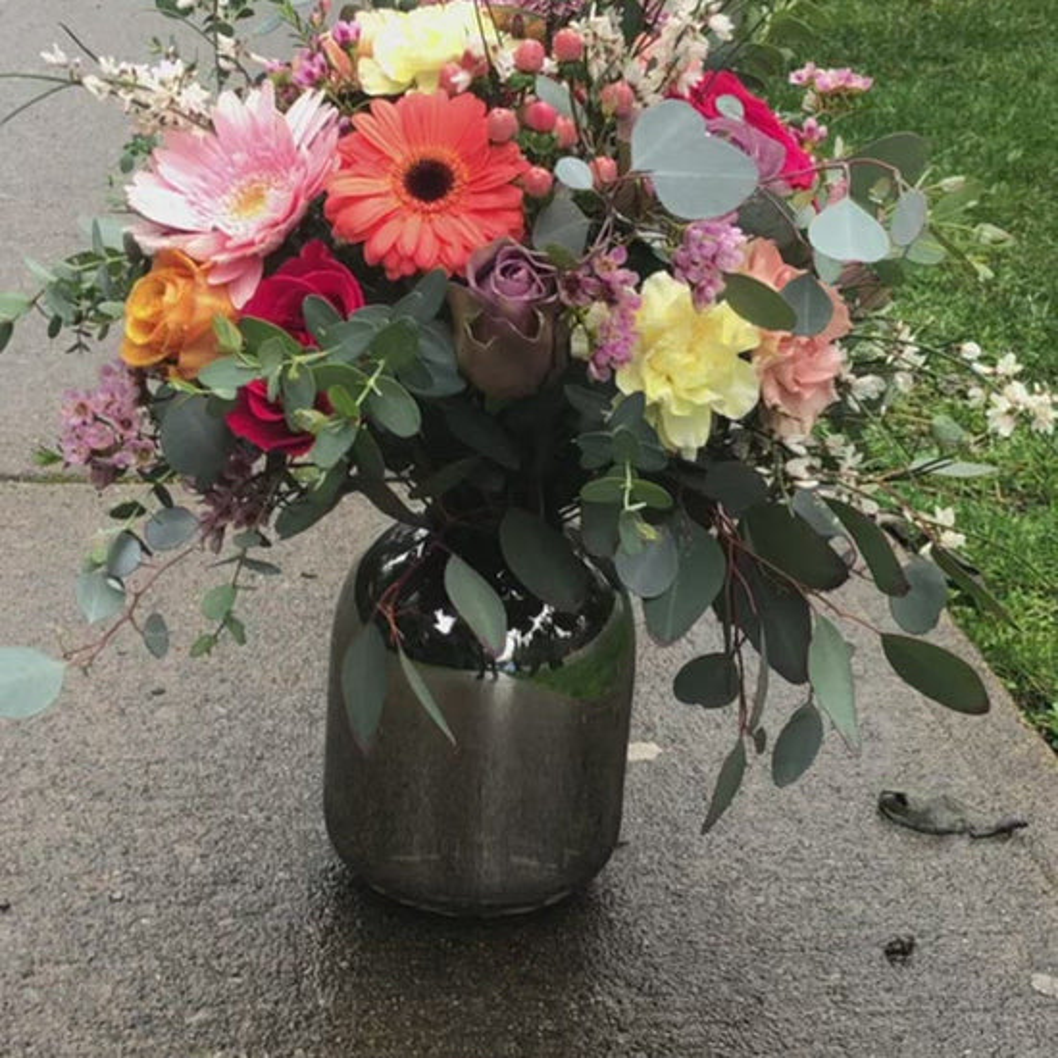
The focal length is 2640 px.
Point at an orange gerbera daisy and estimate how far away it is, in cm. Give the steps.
Position in the image: (426, 183)
Endpoints: (327, 197), (528, 166)
Size in pixels = sqrt((528 - 327)**2 + (197 - 166)**2) = 203 px
True size ~ 8.6 cm
Distance from the camera = focal length * true size / size in pixels = 2640 * 8.6 / 203 = 111.8 cm
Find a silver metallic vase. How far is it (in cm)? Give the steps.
Position in the image: (503, 747)
Endpoints: (472, 912), (491, 558)
Size in pixels = sqrt((491 - 472)**2 + (912 - 558)**2) = 355 px
True size ~ 18.0 cm
Distance from the camera = focal length * true size / size in pixels = 2640 * 18.0 / 355 = 133.9 cm
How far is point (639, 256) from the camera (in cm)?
116.7
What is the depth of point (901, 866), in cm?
150.3
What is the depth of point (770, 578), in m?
1.216
